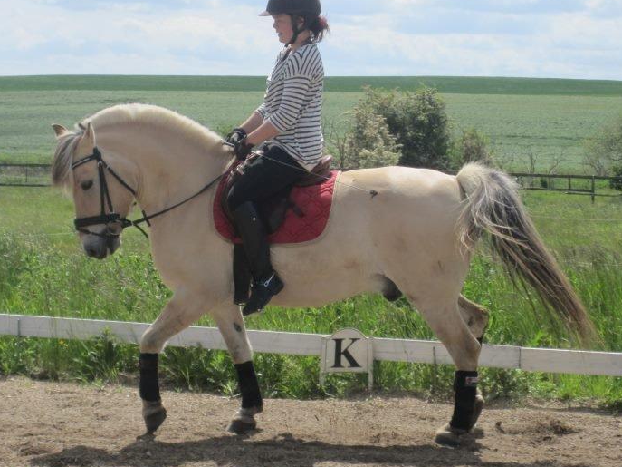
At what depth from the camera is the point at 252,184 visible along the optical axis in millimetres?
6474

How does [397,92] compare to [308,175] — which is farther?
[397,92]

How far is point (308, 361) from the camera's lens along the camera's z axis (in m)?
8.40

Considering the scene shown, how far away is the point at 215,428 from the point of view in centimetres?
699

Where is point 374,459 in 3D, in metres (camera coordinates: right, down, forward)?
(0.39, 1.39, 6.15)

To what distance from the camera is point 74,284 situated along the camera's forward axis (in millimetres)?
10159

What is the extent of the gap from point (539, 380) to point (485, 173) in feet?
7.78

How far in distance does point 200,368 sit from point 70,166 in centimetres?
269

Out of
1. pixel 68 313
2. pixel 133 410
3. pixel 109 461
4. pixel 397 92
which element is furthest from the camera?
pixel 397 92

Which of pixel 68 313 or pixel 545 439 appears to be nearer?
pixel 545 439

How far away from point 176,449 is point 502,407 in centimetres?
279

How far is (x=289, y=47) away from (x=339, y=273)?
1.53m

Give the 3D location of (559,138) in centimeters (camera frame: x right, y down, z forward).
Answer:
(1732, -663, 7102)

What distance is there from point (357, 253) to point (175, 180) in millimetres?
1330

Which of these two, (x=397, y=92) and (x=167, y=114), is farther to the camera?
(x=397, y=92)

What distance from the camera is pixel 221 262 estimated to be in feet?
21.6

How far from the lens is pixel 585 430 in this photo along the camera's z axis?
6958 millimetres

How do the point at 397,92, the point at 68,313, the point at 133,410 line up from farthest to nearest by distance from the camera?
the point at 397,92, the point at 68,313, the point at 133,410

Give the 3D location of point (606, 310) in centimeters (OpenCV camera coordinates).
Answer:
(268, 70, 919)

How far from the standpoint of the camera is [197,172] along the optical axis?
22.3ft

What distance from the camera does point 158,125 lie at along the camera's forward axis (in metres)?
6.80

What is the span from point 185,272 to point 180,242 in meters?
0.21

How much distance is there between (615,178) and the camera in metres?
38.0
